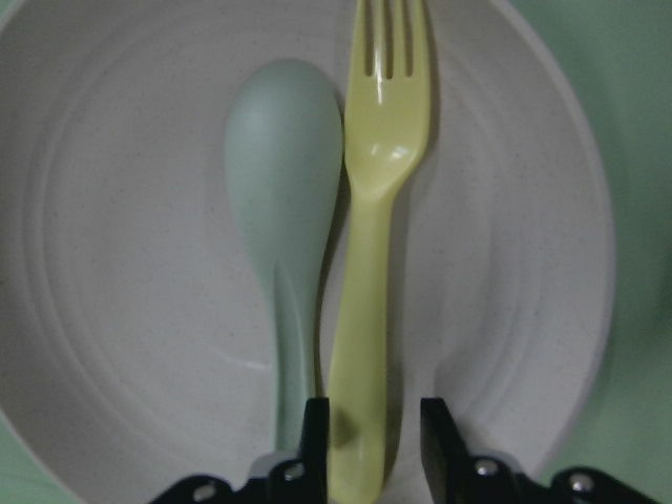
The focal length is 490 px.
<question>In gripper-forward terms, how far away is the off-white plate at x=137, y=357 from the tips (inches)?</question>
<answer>0.6</answer>
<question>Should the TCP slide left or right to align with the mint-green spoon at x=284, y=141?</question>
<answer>left</answer>
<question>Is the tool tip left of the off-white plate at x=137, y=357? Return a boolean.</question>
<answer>False</answer>
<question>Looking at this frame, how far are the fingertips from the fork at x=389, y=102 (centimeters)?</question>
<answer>10.3</answer>
